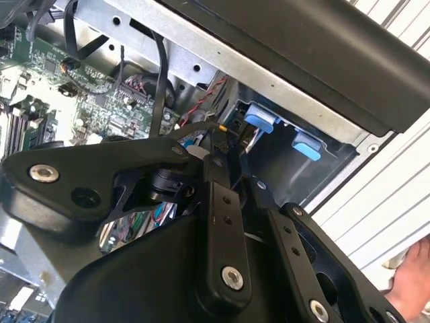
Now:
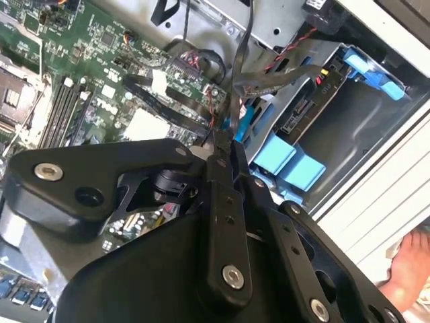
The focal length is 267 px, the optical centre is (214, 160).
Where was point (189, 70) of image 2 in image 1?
[136, 95]
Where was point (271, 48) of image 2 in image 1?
[194, 84]
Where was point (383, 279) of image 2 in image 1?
[385, 288]
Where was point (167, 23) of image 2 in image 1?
[110, 46]
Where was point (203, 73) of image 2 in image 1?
[152, 98]
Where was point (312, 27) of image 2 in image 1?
hidden
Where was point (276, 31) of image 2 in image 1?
[196, 67]
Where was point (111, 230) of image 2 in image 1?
hidden
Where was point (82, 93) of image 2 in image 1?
[31, 122]
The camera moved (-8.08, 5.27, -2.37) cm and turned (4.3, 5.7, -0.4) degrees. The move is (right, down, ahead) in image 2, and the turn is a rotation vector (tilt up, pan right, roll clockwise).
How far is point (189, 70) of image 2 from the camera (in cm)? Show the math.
Match in image 1: (136, 95)
Lens distortion: small
With the camera's turn undone = (136, 95) rotated by (-4.3, -5.7, 0.4) degrees = (108, 113)
Parallax in x = 108 - 189 = -81 px
Pixels from centre = 108 - 214 = -106 px
Depth = (focal length × move right - pixels from centre × move ahead) / parallax = (267 × (-8.08) - (-106) × (-2.37)) / (-81) = (-2157.36 - 251.22) / (-81) = -2408.58 / (-81) = 29.7 cm
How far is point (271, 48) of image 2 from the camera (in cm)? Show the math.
Match in image 1: (194, 84)
Lens distortion: small
With the camera's turn undone = (194, 84) rotated by (-4.3, -5.7, 0.4) degrees = (168, 104)
Parallax in x = 168 - 271 = -103 px
Pixels from centre = 168 - 214 = -46 px
Depth = (focal length × move right - pixels from centre × move ahead) / parallax = (267 × (-8.08) - (-46) × (-2.37)) / (-103) = (-2157.36 - 109.02) / (-103) = -2266.38 / (-103) = 22.0 cm
